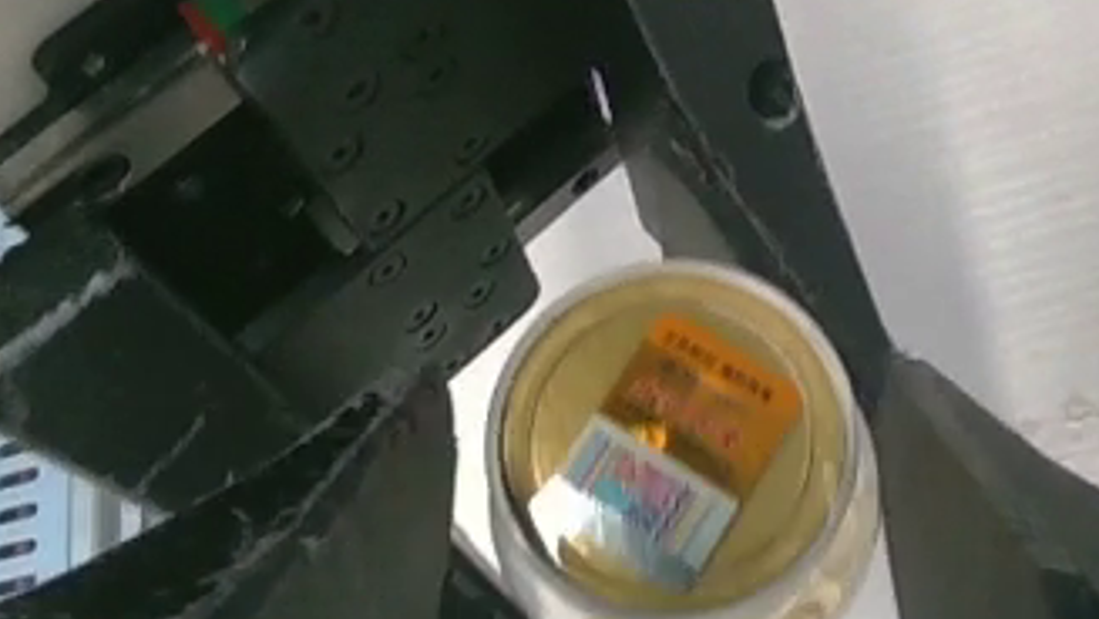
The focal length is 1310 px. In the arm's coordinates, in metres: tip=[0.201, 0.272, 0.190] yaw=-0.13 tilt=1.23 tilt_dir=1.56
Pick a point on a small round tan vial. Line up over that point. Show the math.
Small round tan vial: pixel (680, 439)
Spot straight below the gripper: (668, 383)
Gap right in the picture: about 0.004 m
Gap up in the picture: about -0.009 m
Picture right, in the arm's axes = (cos(yaw), sin(yaw)) = (cos(-0.13), sin(-0.13)) = (0.992, -0.130)
Picture up, in the arm's axes = (-sin(yaw), cos(yaw)) = (0.130, 0.992)
Move = gap right * picture right + gap up * picture up = 0.004 * (0.992, -0.130) + (-0.009) * (0.130, 0.992) = (0.003, -0.009) m
Target = tip + move = (0.201, 0.272) + (0.003, -0.009) = (0.204, 0.263) m
Distance to move = sqrt(0.003^2 + (-0.009)^2) = 0.009 m
Lined up before moving (within 0.02 m)? 0.009 < 0.02, so yes
